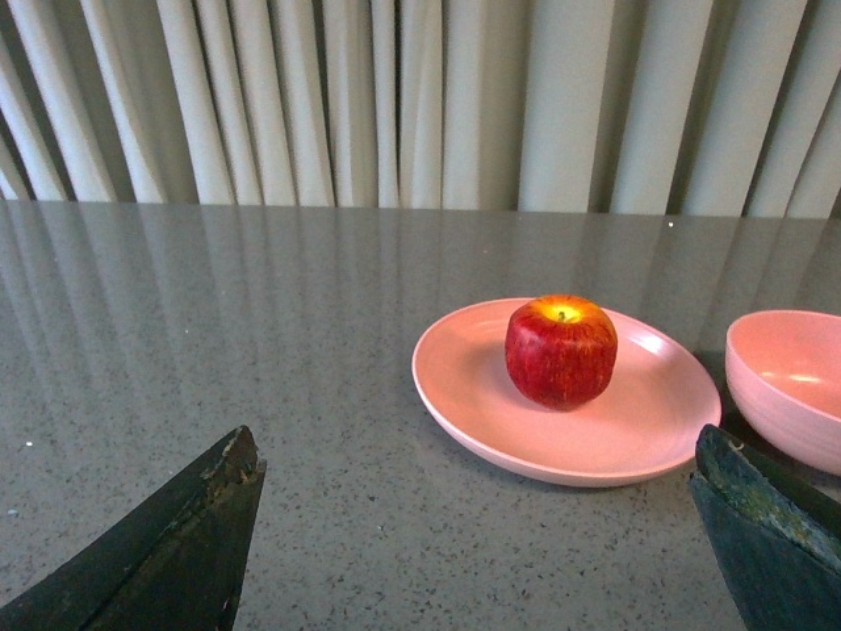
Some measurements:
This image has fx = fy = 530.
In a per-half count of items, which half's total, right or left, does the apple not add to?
Left.
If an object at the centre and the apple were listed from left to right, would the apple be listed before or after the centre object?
After.
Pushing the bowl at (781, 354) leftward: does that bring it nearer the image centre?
Yes.
